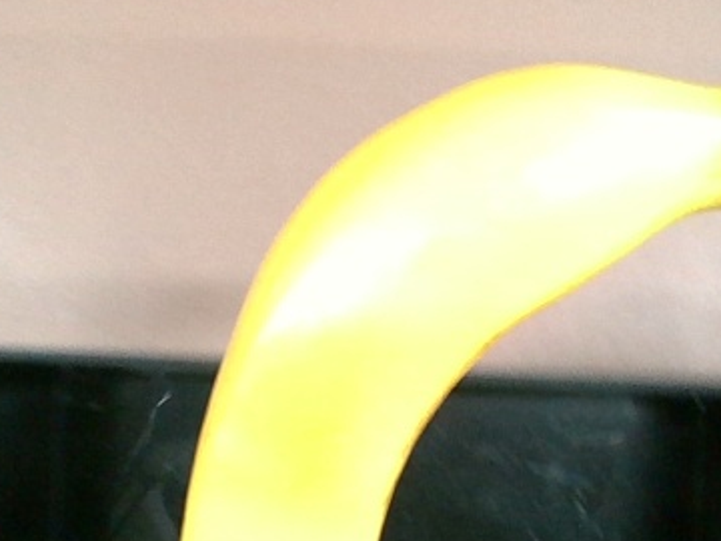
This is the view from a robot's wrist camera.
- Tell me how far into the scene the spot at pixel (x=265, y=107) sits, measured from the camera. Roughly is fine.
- It's roughly 14 inches from the lens.
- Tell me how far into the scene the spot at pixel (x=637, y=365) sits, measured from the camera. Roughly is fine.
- It's roughly 14 inches from the lens.
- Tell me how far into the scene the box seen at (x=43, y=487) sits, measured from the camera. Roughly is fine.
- It's roughly 13 inches from the lens.
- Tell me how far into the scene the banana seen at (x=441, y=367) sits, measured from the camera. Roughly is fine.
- It's roughly 4 inches from the lens.
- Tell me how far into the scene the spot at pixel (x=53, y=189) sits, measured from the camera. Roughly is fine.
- It's roughly 14 inches from the lens.
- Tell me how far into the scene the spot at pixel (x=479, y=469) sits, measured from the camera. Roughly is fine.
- It's roughly 14 inches from the lens.
